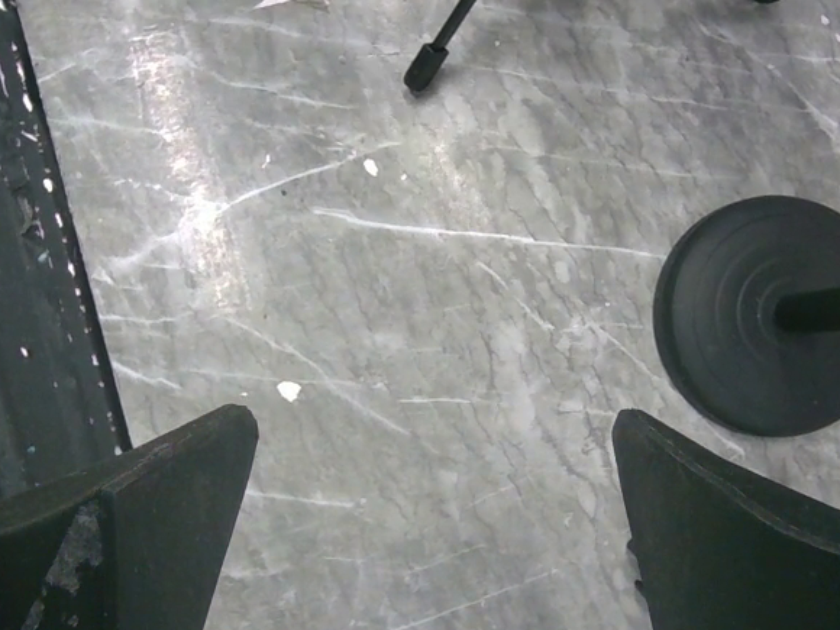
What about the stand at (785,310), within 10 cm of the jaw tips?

No.

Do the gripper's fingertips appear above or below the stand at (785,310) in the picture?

Below.

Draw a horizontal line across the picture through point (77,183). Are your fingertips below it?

Yes.

